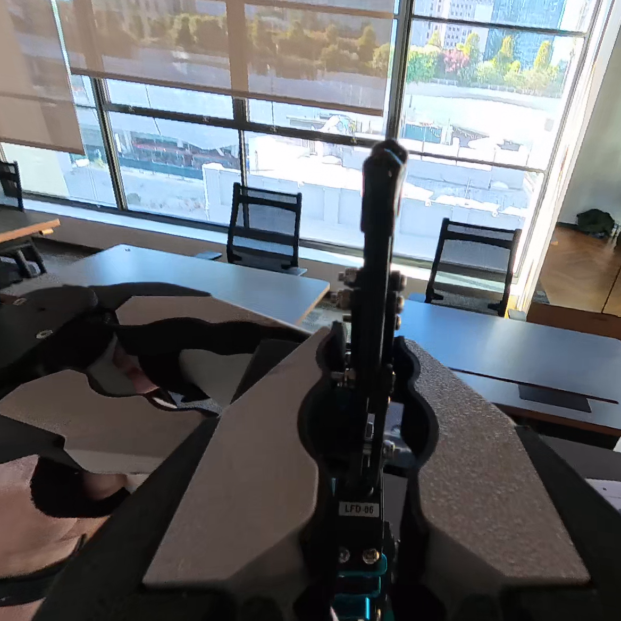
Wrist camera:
<question>How much farther than the point at column 493, row 438 is the point at column 115, row 308 from the camera? Reply in plain English.</question>
<answer>About 0.13 m further away.</answer>
<question>I'm wondering how far the point at column 115, row 308 is from the point at column 410, row 61. Reply in plain English.</question>
<answer>Estimated: 3.51 m.</answer>
<question>I'd like to know the distance between the point at column 610, row 93 and the point at column 322, row 226. Reply in plain English.</question>
<answer>Close to 2.24 m.</answer>
<question>what depth is the point at column 410, row 61 at
Reply in plain English.</question>
<answer>That's 3.17 m.</answer>
<question>the depth at the point at column 322, row 226? Reply in plain English.</question>
<answer>3.89 m.</answer>
<question>Checking: how far is the point at column 528, row 159 from my camera right now? Reply in plain English.</question>
<answer>Close to 3.11 m.</answer>
